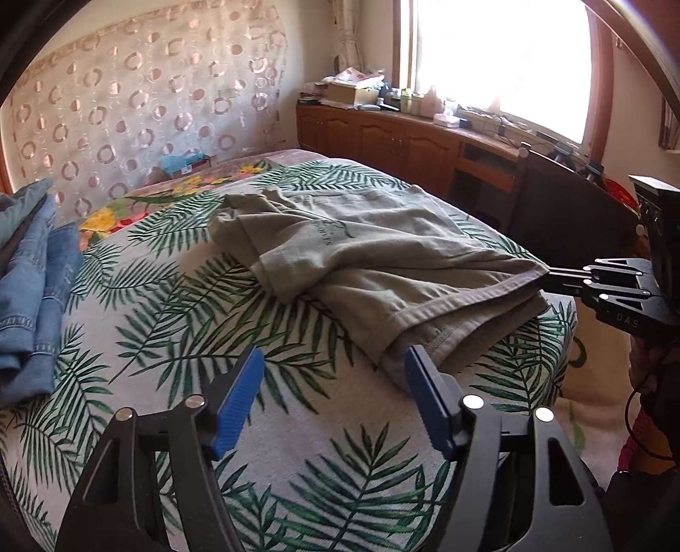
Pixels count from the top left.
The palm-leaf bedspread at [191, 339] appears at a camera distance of 17.3cm.
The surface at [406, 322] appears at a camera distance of 15.3cm.
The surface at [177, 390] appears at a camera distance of 14.3cm.
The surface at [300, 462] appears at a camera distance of 11.8cm.
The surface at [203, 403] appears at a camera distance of 6.9cm.
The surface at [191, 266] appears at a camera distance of 23.5cm.
